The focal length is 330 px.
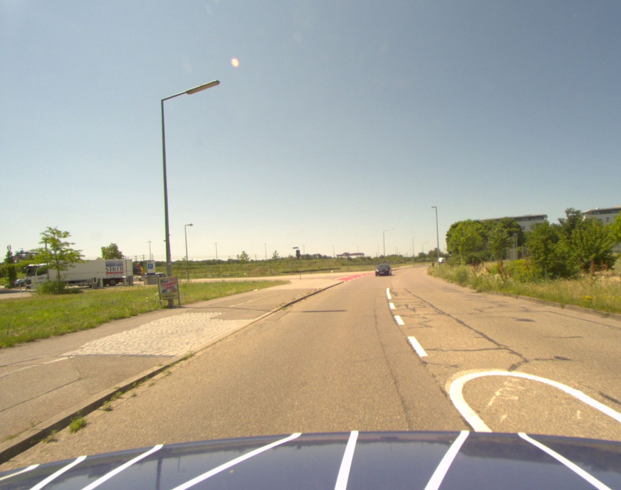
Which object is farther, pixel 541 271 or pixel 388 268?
pixel 388 268

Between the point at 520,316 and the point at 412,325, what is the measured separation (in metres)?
3.63

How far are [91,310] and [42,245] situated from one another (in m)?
22.8

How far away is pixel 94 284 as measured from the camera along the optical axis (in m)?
38.5

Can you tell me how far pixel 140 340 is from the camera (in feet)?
27.1

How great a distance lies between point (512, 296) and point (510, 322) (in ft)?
17.9

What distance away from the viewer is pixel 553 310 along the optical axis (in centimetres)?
946

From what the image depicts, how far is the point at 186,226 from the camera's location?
42.8 m

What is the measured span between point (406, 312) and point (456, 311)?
1704 millimetres

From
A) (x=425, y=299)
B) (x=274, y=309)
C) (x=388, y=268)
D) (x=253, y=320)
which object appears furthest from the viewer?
(x=388, y=268)

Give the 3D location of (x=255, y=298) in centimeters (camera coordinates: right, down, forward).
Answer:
(-264, 275, 1697)

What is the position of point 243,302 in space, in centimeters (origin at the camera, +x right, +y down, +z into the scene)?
(-279, 260, 1487)

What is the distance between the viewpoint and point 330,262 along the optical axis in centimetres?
5827

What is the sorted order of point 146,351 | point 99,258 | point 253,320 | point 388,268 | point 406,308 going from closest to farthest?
point 146,351 → point 253,320 → point 406,308 → point 388,268 → point 99,258

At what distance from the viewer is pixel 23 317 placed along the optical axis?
1344 cm

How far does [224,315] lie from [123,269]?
39.3 meters

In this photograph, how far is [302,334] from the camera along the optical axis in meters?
7.98

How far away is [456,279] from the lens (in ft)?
68.6

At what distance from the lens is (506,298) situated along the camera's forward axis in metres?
12.8

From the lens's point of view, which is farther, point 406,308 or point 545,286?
point 545,286

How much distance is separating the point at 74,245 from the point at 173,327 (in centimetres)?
2744

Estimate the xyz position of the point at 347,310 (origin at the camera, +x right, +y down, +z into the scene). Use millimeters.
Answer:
(1451, 2375, 11618)

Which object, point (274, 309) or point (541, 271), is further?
point (541, 271)
